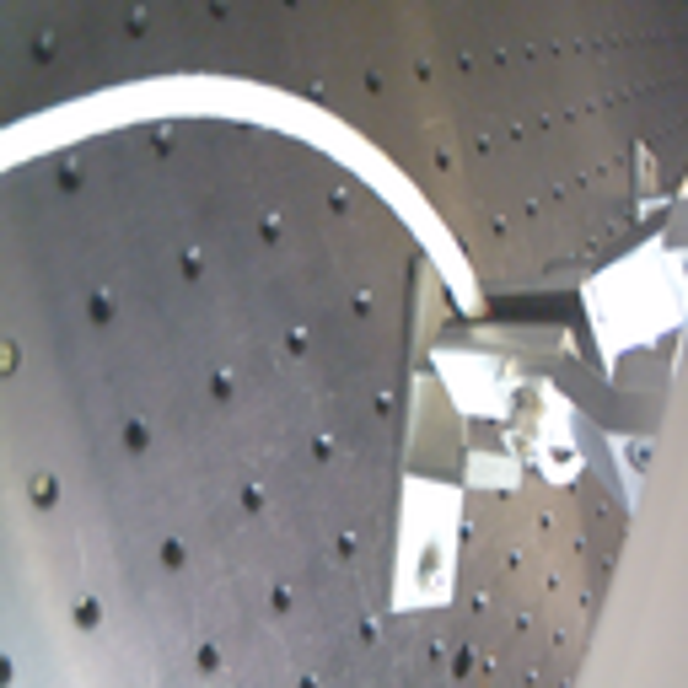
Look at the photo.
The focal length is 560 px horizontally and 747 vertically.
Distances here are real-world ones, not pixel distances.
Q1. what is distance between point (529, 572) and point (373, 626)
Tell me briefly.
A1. They're about 87 mm apart.

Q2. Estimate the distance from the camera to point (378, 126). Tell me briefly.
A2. I'd estimate 177 mm.

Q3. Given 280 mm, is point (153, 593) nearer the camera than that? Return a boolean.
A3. True

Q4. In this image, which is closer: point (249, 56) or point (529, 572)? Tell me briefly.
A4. Point (249, 56) is closer.

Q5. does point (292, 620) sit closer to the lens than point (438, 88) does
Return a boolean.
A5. True

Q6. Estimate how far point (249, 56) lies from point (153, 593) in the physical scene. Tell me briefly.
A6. I get 111 mm.

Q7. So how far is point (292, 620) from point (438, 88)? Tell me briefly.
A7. About 143 mm, straight-line.

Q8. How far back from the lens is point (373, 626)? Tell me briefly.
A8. Around 174 mm.

